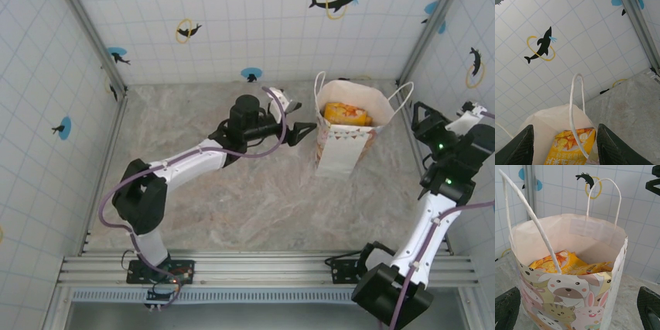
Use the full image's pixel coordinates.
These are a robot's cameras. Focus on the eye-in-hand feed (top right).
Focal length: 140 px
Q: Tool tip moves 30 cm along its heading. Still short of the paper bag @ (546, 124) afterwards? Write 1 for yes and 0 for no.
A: 0
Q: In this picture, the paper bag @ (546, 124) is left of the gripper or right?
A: From the hand's current position, the paper bag @ (546, 124) is to the left.
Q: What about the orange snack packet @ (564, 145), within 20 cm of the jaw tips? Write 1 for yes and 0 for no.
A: 0
